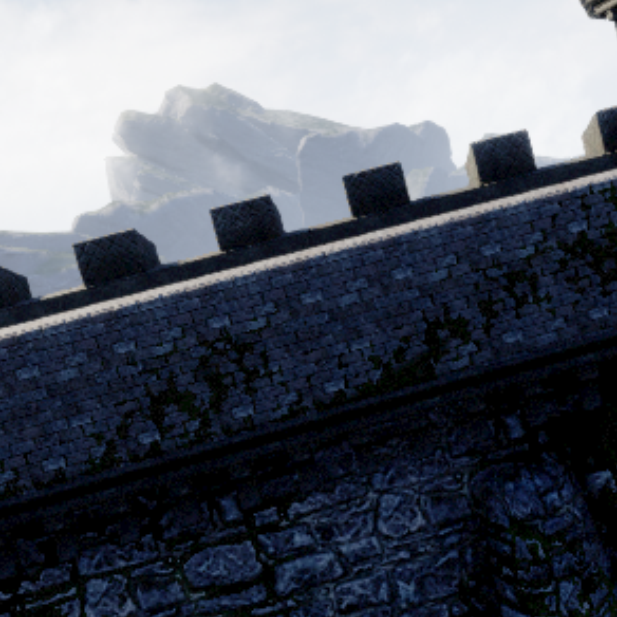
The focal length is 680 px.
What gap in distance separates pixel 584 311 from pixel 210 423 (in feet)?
20.8

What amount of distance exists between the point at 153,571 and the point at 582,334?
8.15 m

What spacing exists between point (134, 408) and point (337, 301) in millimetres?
3589

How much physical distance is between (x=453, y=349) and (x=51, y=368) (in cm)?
632

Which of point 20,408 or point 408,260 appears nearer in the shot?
point 408,260

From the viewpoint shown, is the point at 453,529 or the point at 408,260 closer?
the point at 408,260

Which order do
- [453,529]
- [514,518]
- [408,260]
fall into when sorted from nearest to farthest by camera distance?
[408,260]
[514,518]
[453,529]

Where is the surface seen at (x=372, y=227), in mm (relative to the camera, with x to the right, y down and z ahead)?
(1446, -1837, 14754)

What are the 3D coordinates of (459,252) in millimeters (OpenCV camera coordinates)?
(2476, -936, 10817)

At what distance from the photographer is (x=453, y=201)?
14.6 meters

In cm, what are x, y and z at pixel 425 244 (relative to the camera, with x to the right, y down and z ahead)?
(192, -107, 1081)

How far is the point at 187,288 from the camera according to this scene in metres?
11.2

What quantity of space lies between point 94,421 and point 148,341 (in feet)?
4.96

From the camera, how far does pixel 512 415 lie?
469 inches

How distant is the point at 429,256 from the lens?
1085cm

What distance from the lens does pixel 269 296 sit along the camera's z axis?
11095mm

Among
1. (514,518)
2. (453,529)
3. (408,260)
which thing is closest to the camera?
(408,260)

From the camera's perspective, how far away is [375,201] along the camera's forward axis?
14904 mm

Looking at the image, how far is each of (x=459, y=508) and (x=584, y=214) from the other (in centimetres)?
550

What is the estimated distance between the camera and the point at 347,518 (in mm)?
12388

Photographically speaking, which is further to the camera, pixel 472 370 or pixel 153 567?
pixel 153 567

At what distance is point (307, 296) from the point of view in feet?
36.3

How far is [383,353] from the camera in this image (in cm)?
1123
